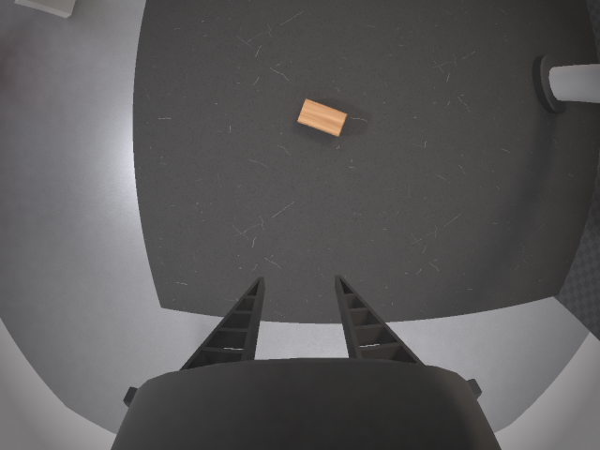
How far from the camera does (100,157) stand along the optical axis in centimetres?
83.0

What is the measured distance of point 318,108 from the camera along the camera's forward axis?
0.679 feet

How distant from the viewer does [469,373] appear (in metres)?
1.386

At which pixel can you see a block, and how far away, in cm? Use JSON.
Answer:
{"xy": [322, 117], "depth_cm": 21.0}

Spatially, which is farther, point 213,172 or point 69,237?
point 69,237

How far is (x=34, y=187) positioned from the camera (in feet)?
2.817

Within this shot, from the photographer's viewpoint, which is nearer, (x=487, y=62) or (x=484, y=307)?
(x=487, y=62)

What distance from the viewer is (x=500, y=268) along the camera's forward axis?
0.290 meters

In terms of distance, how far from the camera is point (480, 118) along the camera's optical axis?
0.715 ft

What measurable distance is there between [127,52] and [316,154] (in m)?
1.078

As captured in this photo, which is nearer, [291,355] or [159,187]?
[159,187]

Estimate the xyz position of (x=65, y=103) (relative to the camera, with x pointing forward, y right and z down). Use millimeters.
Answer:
(719, -1171, -605)

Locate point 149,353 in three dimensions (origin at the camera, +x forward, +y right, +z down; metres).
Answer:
(1.264, -0.994, 0.852)

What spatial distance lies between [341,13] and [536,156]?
1.058ft

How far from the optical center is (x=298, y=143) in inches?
9.25

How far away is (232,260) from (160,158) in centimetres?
14.4

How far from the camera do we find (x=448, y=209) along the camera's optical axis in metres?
0.258

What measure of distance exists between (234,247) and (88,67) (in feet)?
4.091
